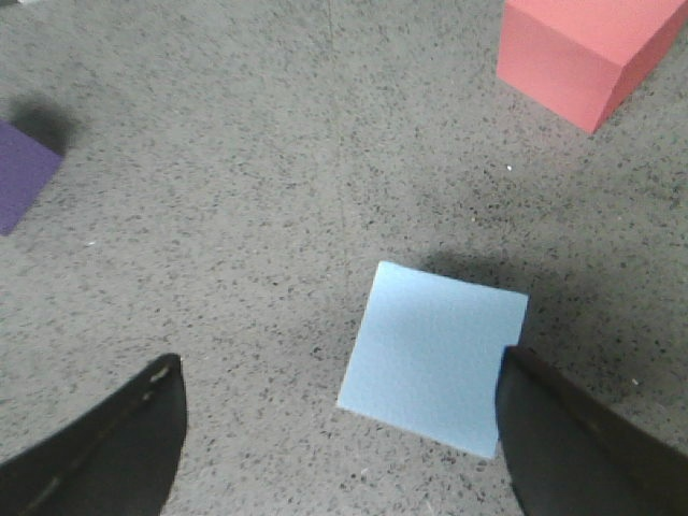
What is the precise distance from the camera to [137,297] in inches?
11.94

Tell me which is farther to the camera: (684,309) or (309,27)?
(309,27)

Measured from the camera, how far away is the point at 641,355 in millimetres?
242

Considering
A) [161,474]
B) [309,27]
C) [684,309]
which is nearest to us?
[161,474]

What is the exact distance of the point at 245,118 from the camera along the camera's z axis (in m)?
0.324

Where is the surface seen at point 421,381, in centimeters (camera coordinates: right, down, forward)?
(3.1, 5.1, 20.0)

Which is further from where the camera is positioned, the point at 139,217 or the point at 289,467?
the point at 139,217

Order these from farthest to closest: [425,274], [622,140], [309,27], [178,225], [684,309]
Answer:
[309,27]
[178,225]
[622,140]
[684,309]
[425,274]

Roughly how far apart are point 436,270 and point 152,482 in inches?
7.78

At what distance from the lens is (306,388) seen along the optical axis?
269 millimetres

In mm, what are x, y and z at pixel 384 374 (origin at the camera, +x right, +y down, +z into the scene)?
(17, 50, 204)

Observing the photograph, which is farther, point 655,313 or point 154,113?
point 154,113

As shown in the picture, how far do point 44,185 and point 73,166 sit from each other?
22mm

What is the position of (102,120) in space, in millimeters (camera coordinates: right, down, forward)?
(-154, -81, 346)

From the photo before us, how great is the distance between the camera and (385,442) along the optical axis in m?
0.254

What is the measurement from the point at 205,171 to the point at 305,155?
2.45 inches

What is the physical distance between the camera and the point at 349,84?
316 millimetres

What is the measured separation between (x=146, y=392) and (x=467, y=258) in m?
0.204

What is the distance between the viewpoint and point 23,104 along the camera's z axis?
36.3cm

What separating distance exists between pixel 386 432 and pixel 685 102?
0.735 feet

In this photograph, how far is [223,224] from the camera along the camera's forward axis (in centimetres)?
30.6

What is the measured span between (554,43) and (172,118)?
8.80 inches

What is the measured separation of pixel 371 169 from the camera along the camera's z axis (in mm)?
297
